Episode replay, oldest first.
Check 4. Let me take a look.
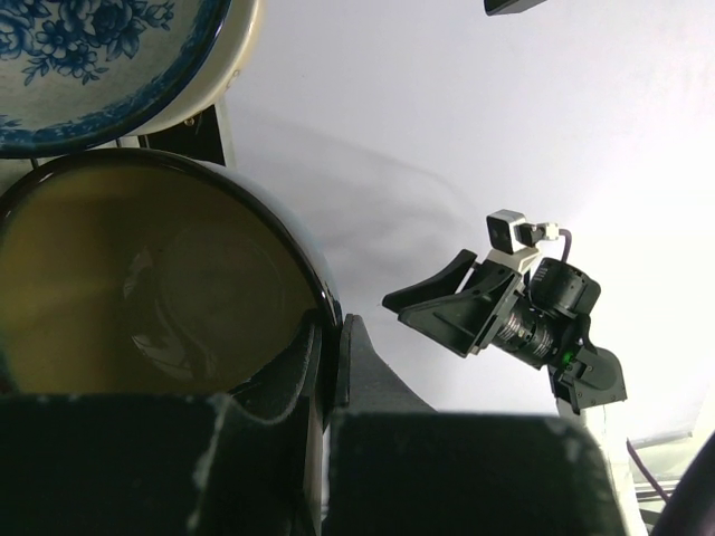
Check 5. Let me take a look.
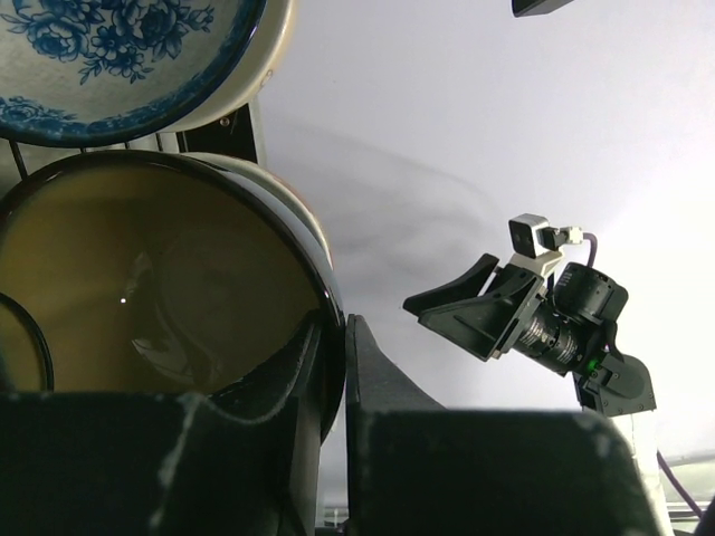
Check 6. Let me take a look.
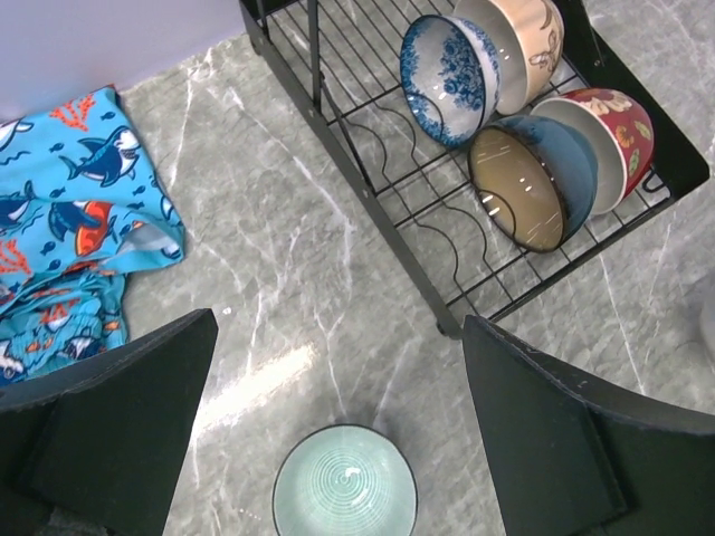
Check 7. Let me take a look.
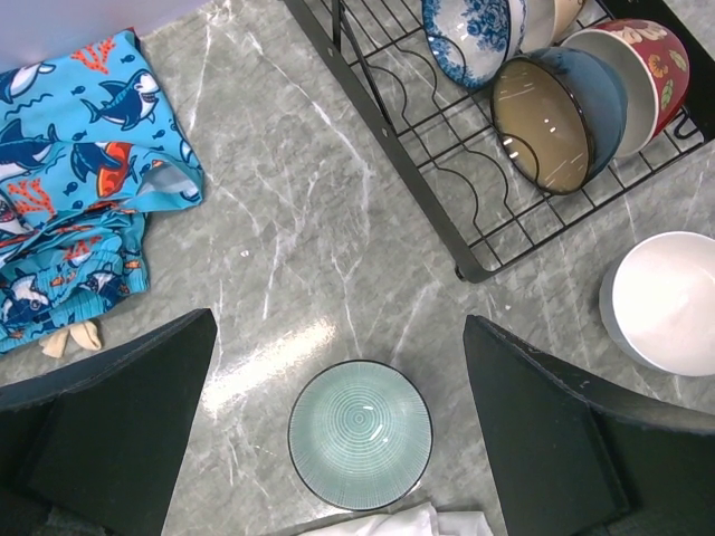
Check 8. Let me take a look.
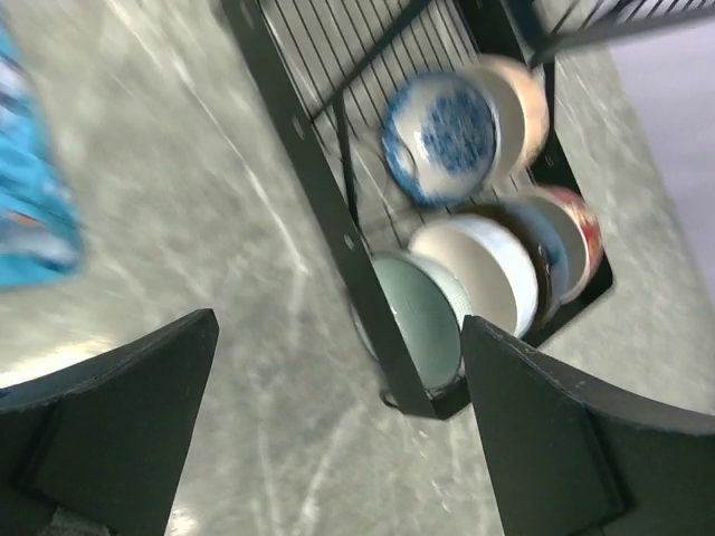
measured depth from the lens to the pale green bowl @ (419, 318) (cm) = 33.1
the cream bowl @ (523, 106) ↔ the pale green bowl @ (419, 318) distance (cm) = 19.7
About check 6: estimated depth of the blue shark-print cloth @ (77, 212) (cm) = 40.6
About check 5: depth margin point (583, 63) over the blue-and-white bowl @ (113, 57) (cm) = 44.0
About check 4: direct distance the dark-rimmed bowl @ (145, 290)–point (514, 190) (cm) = 59.9
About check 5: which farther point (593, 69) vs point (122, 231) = point (593, 69)
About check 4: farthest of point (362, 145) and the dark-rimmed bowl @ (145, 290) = point (362, 145)
